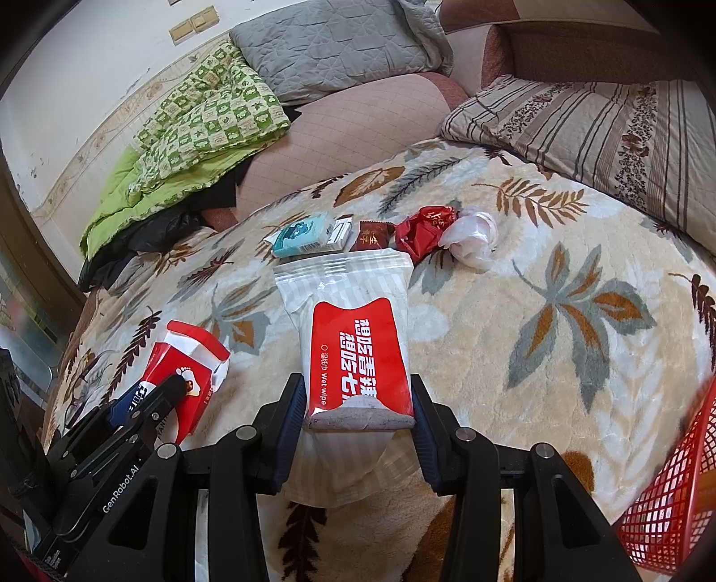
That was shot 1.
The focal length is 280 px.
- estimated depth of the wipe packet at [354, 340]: 11.4 cm.
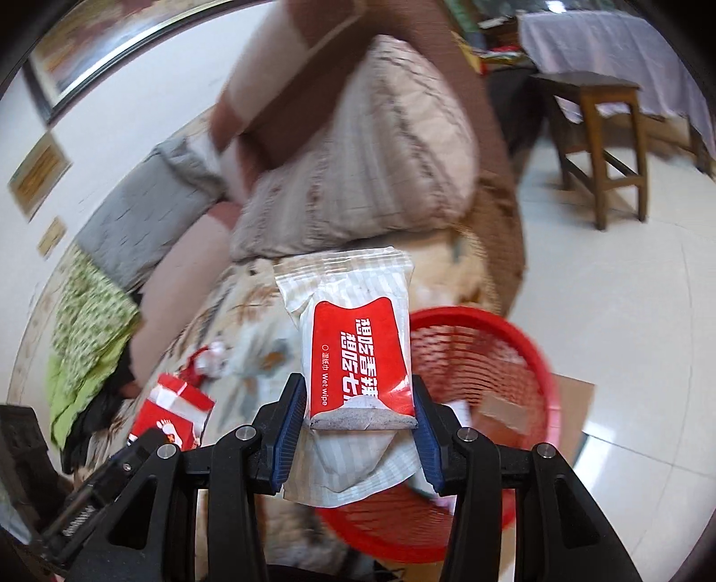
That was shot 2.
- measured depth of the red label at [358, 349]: 11.3 cm.
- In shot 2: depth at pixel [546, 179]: 88.8 cm.
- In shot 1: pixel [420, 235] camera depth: 26.2 cm.
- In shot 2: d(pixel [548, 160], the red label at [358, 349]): 149.5 cm.
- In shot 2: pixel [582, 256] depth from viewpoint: 60.0 cm.
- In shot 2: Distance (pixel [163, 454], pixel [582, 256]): 94.3 cm.
